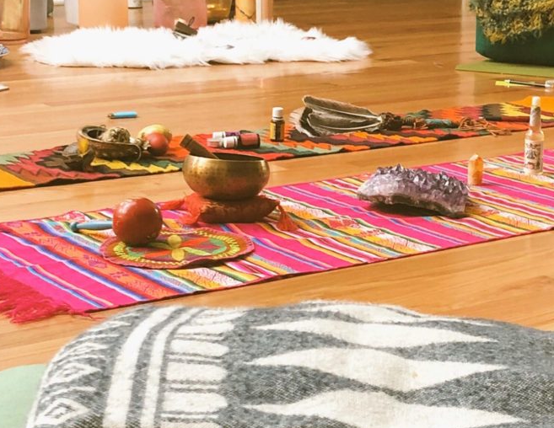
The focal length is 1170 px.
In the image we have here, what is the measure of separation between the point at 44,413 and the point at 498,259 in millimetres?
1178

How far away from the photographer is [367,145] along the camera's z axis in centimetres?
279

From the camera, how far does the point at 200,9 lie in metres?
4.83

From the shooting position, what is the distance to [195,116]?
10.3 feet

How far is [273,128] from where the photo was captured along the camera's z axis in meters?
2.79

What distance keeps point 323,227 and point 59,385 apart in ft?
3.89

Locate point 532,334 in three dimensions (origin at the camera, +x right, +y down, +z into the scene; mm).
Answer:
(250, 118, 1147)

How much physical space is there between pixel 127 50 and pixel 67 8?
107 cm

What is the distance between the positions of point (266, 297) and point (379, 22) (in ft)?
12.0

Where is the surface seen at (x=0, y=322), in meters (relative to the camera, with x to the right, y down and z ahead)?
(-0.40, 0.16, 1.69)

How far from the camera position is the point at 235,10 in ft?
15.9

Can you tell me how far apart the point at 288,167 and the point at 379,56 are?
1.78 m

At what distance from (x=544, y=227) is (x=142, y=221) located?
2.42 feet

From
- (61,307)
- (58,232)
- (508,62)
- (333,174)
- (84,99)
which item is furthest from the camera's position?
(508,62)

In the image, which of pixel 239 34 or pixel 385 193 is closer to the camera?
pixel 385 193

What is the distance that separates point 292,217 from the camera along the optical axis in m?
2.18

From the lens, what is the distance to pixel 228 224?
2130 mm

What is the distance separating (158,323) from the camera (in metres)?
1.09

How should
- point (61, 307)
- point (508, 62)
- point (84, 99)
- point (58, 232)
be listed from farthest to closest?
point (508, 62) → point (84, 99) → point (58, 232) → point (61, 307)

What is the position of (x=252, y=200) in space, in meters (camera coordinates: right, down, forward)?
(-0.04, -0.02, 2.14)

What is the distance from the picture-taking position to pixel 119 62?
159 inches

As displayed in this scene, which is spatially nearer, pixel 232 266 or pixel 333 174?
pixel 232 266

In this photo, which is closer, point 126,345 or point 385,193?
point 126,345
